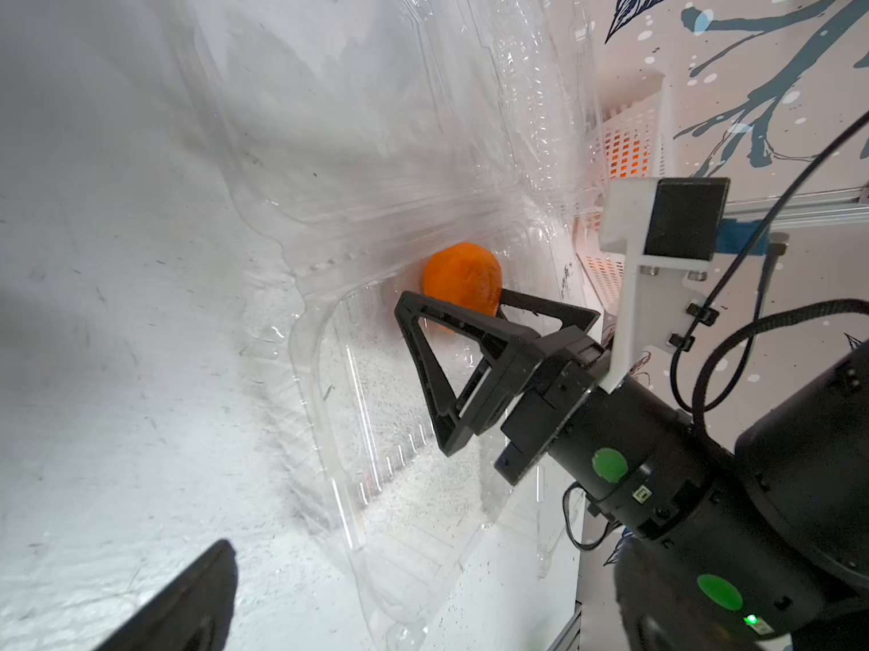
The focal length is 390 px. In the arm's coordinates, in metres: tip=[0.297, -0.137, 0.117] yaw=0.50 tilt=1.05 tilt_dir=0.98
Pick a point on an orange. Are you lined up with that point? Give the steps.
Orange: pixel (462, 276)
Where the gripper would land if lowered straight down: (205, 466)
Offset right in the image ≈ 0.144 m
Offset up in the image ≈ 0.078 m
Image right, in the arm's axes = (cos(yaw), sin(yaw)) = (cos(0.50), sin(0.50)) = (0.878, 0.479)
Image up, in the arm's axes = (-sin(yaw), cos(yaw)) = (-0.479, 0.878)
Move = offset right × image right + offset up × image up = 0.144 × (0.878, 0.479) + 0.078 × (-0.479, 0.878) = (0.089, 0.137) m
Goal = tip + move = (0.297, -0.137) + (0.089, 0.137) = (0.386, 0.000) m
Length of the move = √(0.089² + 0.137²) = 0.163 m
Lined up (within 0.02 m)? 0.163 ≥ 0.02, so no
